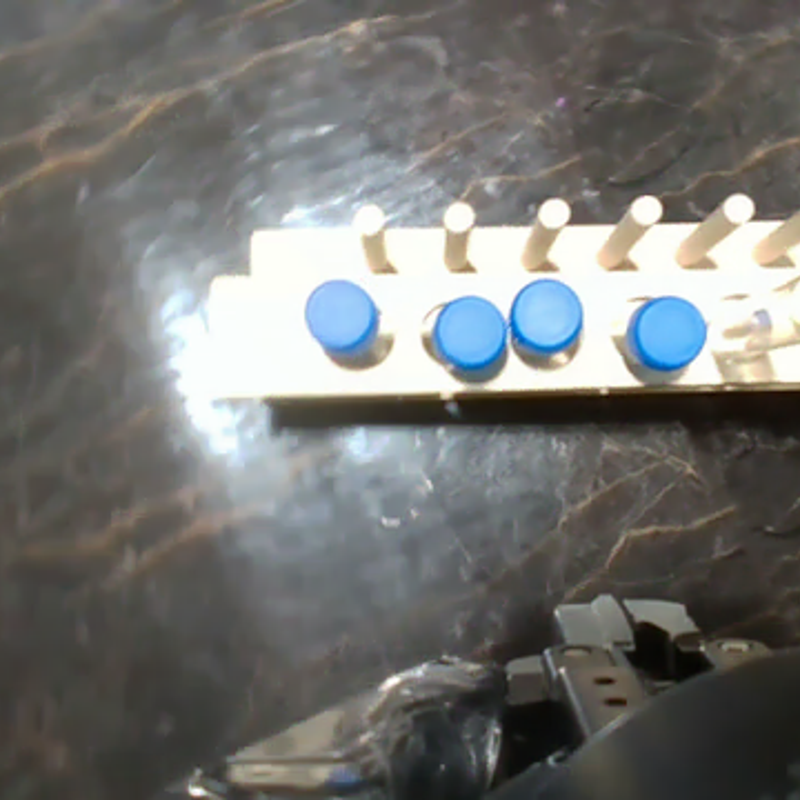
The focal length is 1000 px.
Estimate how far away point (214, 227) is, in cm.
38.8
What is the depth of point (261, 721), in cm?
37.6
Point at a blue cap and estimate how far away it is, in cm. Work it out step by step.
Pixel: (665, 323)
Edge pixels: (627, 333), (705, 333)
Apparent size = 705 − 627 = 78 px
True size ≈ 2.1 cm
Distance = focal length × true size ÷ apparent size = 1000 × 2.1 ÷ 78 = 26.9 cm
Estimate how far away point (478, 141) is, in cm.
39.2
